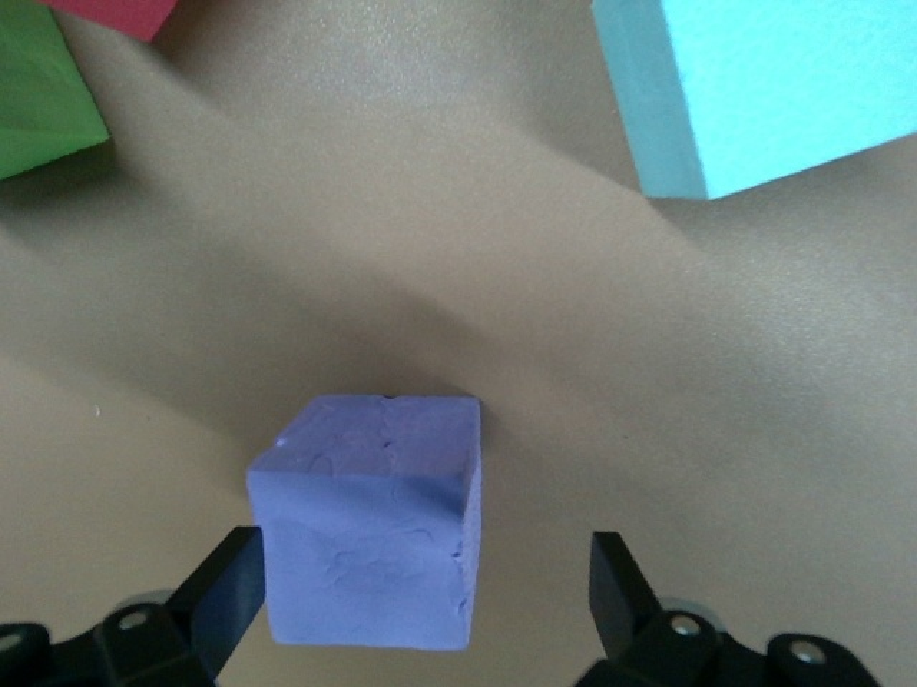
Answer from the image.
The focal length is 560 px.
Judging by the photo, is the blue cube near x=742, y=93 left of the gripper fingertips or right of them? Right
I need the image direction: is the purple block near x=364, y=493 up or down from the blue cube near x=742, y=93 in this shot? Down
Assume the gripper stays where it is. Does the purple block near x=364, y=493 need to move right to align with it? Yep
